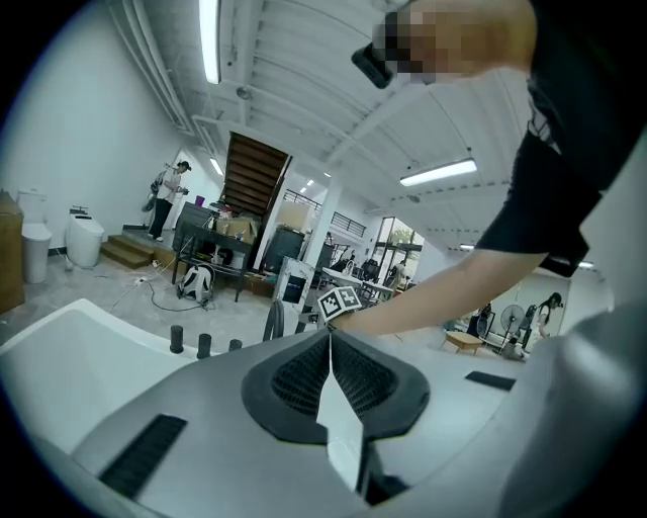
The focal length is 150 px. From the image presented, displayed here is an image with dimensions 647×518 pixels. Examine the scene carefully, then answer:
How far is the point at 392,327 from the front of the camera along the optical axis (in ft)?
0.950

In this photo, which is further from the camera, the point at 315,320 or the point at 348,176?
the point at 348,176

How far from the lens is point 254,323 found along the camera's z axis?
166.7 centimetres

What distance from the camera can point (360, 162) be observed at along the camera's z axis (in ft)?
8.599

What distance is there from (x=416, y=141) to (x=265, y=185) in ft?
11.081

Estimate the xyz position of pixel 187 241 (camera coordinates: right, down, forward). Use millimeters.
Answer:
(-2223, -250, 1947)

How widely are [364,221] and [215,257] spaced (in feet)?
17.772

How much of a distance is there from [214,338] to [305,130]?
314.0 cm

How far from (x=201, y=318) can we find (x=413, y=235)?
725.0 cm

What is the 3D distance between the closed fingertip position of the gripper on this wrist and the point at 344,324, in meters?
0.277

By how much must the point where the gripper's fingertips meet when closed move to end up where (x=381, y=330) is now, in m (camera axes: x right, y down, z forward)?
(0.111, 0.106, 0.193)

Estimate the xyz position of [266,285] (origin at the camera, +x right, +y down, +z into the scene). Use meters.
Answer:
(-1.063, 0.513, 2.578)

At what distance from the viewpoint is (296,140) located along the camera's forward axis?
2.395 m

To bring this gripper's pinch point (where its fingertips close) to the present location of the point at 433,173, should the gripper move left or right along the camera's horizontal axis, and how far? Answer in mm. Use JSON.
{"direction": "right", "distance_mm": 1480}

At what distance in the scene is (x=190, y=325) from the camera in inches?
43.74

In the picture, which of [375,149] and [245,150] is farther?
[245,150]

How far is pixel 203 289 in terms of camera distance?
1587 mm

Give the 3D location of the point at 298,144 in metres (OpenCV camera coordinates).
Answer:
(-0.511, -2.082, 2.425)

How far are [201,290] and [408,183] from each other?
3356 mm

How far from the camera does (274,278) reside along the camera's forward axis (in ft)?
8.935

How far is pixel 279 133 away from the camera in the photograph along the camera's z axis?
2273 mm

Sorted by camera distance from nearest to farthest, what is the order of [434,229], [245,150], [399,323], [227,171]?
[399,323] < [245,150] < [227,171] < [434,229]

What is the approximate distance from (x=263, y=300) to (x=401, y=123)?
129.21 inches

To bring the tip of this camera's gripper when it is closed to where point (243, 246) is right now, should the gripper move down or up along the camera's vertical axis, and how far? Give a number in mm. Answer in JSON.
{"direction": "up", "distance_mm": 197}

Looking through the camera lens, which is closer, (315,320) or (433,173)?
(315,320)

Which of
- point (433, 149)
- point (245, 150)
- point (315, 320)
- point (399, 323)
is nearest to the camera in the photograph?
point (399, 323)

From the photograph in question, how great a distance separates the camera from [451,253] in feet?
16.864
